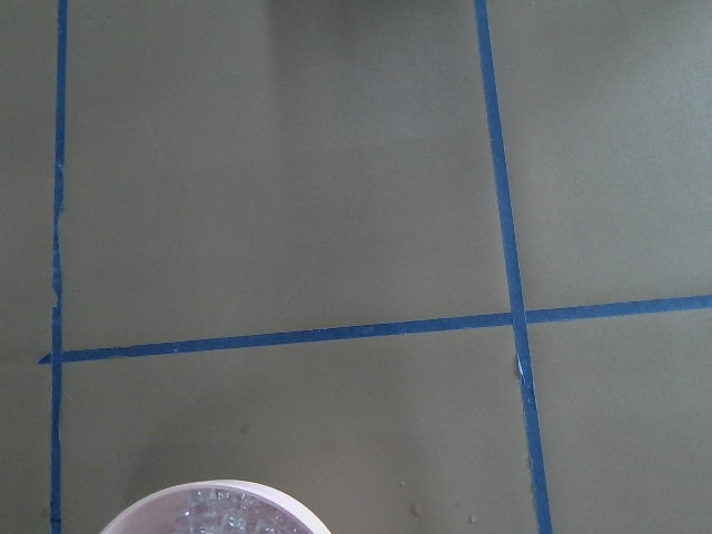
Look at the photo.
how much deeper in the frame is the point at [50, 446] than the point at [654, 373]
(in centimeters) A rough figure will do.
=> About 6cm.
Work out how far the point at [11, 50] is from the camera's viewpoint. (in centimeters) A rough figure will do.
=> Approximately 51cm.
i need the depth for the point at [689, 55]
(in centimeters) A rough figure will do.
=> Somewhere near 42cm.
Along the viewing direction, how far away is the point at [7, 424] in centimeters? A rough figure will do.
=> It's about 46cm away.
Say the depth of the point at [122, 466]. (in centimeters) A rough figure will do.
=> Approximately 44cm.
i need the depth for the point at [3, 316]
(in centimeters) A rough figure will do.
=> The point at [3, 316] sits about 47cm away.
